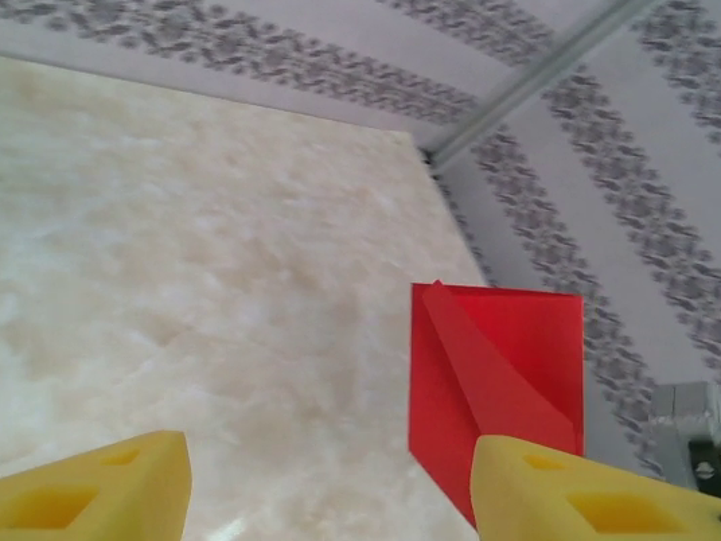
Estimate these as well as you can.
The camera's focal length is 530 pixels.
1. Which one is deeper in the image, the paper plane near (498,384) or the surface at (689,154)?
surface at (689,154)
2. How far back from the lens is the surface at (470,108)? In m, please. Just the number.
0.81
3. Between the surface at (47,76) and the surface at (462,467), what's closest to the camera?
surface at (462,467)
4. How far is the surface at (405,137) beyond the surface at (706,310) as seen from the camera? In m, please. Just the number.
0.13
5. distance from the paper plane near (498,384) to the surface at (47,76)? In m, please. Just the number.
0.42
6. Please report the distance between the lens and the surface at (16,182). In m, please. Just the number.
0.36
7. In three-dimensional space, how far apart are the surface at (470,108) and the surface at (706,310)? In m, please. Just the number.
0.42
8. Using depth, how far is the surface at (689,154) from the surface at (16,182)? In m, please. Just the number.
0.72
